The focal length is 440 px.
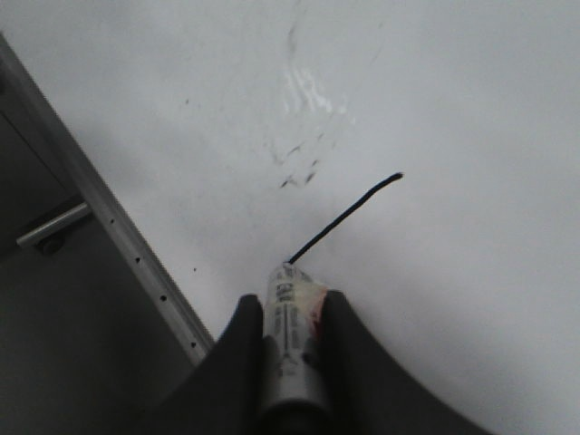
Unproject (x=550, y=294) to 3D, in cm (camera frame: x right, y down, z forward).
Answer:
(8.5, 2.9, 14.9)

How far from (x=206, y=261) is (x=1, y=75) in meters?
0.250

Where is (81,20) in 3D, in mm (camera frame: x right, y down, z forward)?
(-142, -126, 300)

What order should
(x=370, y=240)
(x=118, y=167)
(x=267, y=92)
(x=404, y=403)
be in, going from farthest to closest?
(x=118, y=167) > (x=267, y=92) > (x=370, y=240) > (x=404, y=403)

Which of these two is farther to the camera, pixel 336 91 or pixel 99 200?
pixel 99 200

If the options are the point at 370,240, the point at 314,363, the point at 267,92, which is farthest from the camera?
the point at 267,92

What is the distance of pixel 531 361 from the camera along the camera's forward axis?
152 millimetres

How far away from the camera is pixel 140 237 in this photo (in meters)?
0.266

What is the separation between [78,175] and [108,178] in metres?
0.028

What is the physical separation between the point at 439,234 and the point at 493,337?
1.60 inches

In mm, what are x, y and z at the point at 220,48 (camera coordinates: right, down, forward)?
(-38, -82, 229)

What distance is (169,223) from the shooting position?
25.1 cm

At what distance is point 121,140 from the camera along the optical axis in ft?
0.905

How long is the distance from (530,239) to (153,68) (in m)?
0.215

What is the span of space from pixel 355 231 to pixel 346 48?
78 mm

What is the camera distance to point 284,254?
0.208 meters

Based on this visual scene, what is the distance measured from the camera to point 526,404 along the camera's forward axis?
6.02 inches

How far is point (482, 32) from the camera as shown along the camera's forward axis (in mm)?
159

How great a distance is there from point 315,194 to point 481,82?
0.079 m

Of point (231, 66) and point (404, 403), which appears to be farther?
point (231, 66)

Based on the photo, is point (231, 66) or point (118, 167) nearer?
point (231, 66)

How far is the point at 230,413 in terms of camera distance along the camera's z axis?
6.5cm

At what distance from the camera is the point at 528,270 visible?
152 mm
